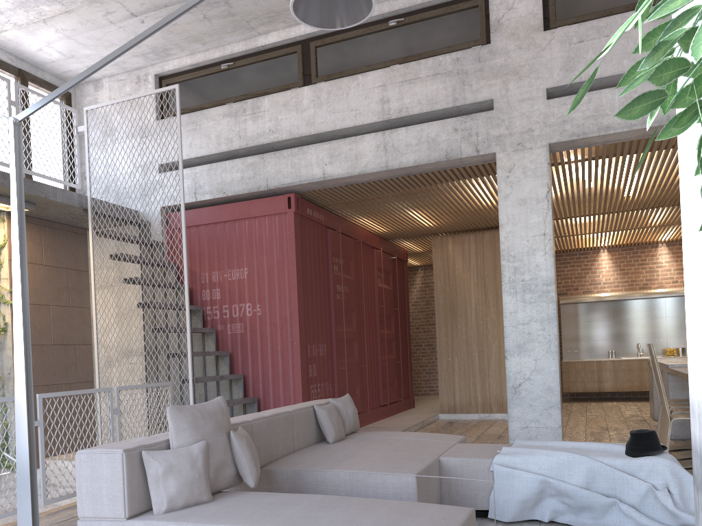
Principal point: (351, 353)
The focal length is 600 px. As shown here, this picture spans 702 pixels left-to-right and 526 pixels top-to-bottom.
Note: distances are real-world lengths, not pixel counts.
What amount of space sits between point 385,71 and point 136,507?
555 cm

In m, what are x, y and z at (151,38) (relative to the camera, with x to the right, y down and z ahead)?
(-2.41, -3.79, 7.24)

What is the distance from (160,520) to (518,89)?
215 inches

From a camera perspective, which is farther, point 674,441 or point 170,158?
point 170,158

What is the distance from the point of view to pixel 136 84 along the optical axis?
26.2 ft

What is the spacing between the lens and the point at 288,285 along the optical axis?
24.1ft

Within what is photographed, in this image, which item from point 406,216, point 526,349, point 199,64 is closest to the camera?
point 526,349

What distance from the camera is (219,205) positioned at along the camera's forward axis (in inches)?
301

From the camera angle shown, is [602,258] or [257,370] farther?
[602,258]

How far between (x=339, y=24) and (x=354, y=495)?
2828 mm

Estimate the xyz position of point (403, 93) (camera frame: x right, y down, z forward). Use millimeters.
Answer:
(578, -2868, 6625)

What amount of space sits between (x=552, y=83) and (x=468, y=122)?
0.88 metres

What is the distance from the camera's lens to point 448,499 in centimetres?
436

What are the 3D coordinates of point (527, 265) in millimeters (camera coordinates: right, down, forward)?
(1811, -905, 6168)

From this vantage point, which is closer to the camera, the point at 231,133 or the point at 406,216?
the point at 231,133

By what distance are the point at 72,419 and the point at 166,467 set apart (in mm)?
5436

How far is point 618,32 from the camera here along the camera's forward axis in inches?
36.3

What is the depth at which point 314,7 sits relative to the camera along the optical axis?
124 inches

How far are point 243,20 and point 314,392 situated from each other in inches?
176

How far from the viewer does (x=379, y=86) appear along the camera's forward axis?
6726 mm

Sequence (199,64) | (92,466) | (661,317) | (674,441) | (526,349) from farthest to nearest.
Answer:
1. (661,317)
2. (199,64)
3. (674,441)
4. (526,349)
5. (92,466)

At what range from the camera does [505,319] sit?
6.26 m

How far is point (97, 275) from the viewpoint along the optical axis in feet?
27.2
